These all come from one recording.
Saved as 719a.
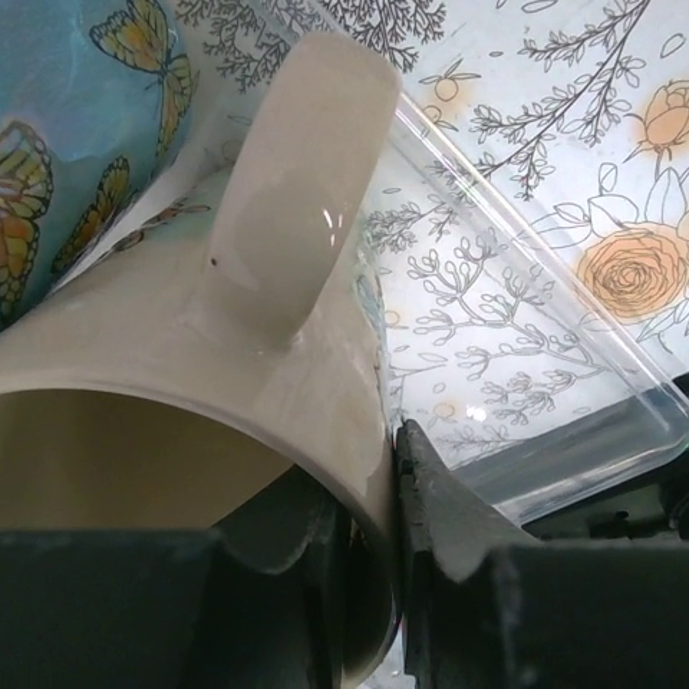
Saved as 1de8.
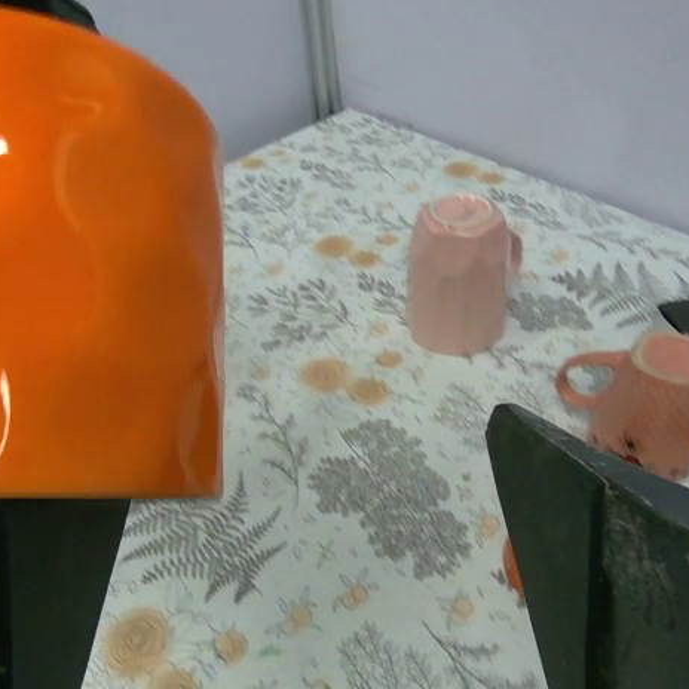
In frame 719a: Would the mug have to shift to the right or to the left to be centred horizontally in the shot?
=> Right.
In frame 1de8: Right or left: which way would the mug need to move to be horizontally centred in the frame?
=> Left.
